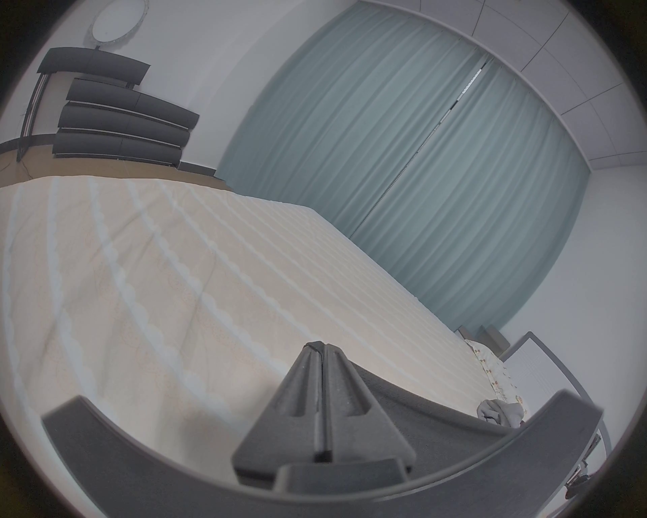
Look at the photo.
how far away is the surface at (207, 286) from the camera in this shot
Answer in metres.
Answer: Roughly 0.20 m.
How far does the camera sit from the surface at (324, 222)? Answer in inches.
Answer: Roughly 40 in.
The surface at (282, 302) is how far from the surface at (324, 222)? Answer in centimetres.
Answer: Roughly 80 cm.
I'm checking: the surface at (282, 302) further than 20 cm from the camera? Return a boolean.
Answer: True
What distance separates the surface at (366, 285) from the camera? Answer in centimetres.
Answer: Roughly 60 cm.
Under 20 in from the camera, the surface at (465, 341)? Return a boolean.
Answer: False
